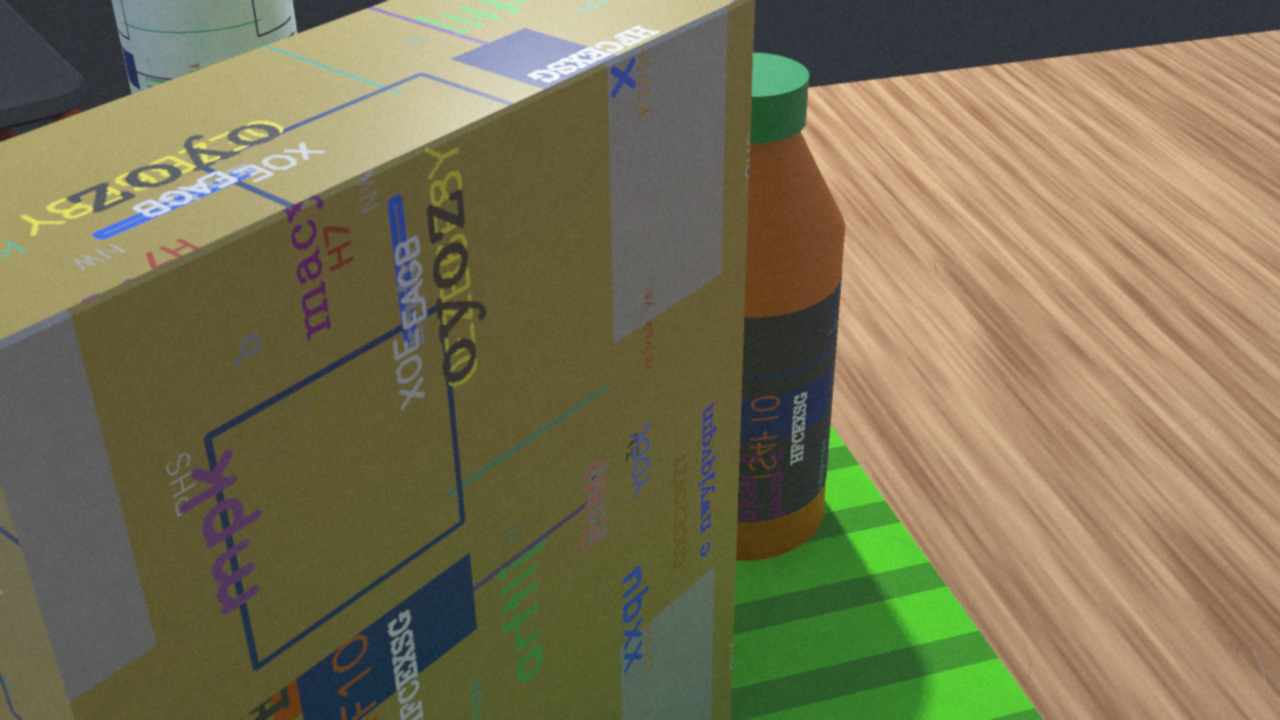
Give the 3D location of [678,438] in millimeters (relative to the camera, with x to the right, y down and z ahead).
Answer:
(8, 17, 312)

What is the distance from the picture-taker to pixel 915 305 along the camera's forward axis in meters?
0.56

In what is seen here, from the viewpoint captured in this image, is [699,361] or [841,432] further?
[841,432]

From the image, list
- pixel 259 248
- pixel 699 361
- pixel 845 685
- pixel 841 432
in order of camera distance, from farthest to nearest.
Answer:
1. pixel 841 432
2. pixel 845 685
3. pixel 699 361
4. pixel 259 248

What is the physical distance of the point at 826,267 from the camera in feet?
1.29

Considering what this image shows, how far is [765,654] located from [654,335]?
14.8 centimetres

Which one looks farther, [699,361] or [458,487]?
[699,361]

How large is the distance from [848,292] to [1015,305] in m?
0.06

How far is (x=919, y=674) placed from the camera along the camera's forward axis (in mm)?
399

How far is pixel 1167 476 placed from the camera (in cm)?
47.4

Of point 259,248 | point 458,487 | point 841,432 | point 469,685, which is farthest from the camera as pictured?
point 841,432

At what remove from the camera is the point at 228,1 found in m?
0.53

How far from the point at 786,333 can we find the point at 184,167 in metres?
0.21

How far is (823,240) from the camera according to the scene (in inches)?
15.42

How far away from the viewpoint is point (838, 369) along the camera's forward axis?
52.8cm

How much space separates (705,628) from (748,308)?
0.09 metres

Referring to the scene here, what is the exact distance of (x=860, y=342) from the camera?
54.3 cm

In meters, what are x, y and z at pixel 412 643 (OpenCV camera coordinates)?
(-0.041, 0.051, 0.262)

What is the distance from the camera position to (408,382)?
0.24 metres

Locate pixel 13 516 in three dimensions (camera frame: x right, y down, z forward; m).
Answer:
(-0.080, 0.020, 0.186)

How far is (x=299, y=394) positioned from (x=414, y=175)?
37mm

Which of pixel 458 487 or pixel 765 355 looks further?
pixel 765 355

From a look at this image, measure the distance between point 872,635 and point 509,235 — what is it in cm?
21.3
